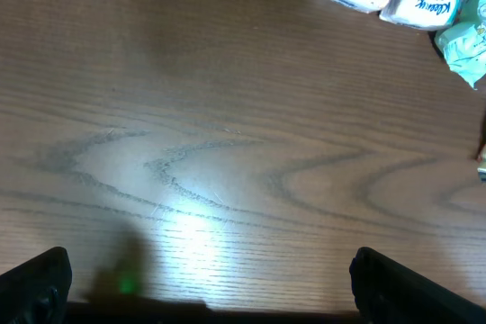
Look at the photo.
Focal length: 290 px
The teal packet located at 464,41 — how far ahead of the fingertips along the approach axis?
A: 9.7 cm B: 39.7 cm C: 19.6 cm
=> C
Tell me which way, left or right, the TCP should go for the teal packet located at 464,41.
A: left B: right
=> B
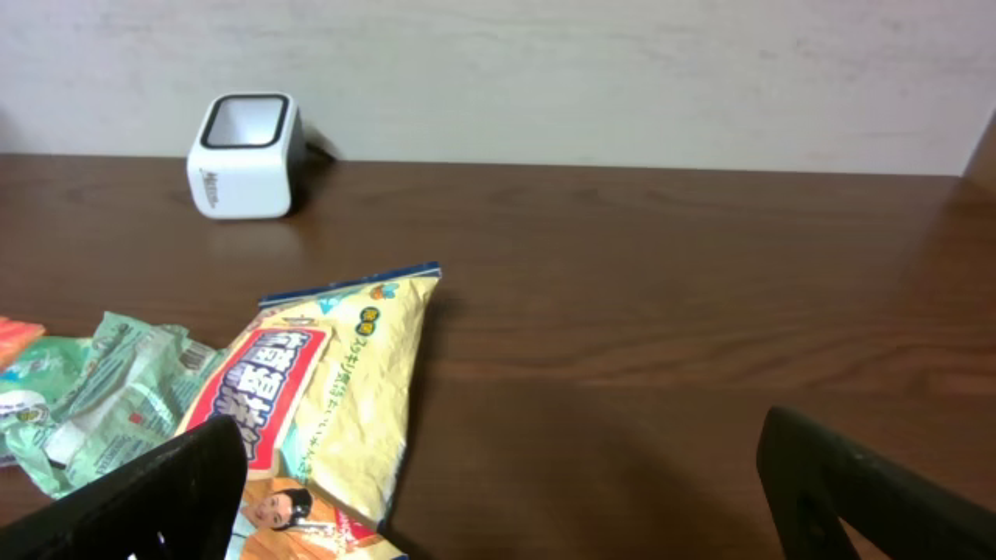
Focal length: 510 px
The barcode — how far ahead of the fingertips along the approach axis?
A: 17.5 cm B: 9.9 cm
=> A
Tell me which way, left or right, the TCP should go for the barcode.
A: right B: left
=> B
